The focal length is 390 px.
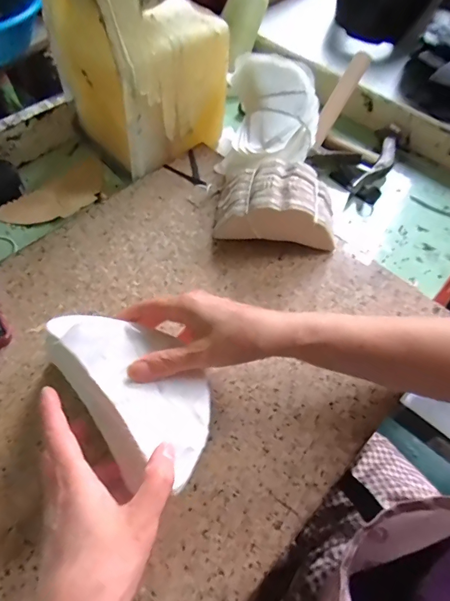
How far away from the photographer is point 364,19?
0.772 metres

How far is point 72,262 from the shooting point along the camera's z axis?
1.408ft

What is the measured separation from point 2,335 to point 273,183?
30.7 cm

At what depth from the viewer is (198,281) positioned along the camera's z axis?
16.69 inches

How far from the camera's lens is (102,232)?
45.3 cm

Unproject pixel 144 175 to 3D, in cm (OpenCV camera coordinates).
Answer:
(-10.3, -16.0, 50.5)

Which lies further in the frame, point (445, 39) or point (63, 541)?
point (445, 39)

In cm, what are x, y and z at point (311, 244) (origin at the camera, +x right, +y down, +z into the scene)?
(9.7, -6.3, 44.2)

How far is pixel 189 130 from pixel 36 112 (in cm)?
20.1

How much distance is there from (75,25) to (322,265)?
363 mm

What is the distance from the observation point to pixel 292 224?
41.8 cm

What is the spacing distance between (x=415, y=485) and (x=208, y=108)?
556 millimetres

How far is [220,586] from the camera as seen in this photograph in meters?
0.284

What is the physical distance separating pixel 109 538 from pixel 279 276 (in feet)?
0.967

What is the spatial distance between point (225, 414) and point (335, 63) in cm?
71.9

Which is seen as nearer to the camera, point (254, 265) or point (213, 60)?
point (254, 265)

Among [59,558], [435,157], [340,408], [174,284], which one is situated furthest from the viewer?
[435,157]

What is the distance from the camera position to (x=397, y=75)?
2.063 ft

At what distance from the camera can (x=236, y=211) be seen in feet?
1.385

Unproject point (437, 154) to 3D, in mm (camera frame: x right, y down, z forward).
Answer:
(312, -215, 581)

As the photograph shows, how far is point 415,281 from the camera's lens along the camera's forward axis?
473 mm

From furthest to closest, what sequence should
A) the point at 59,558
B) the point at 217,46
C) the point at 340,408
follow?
the point at 217,46 → the point at 340,408 → the point at 59,558

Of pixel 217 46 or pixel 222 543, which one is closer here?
pixel 222 543
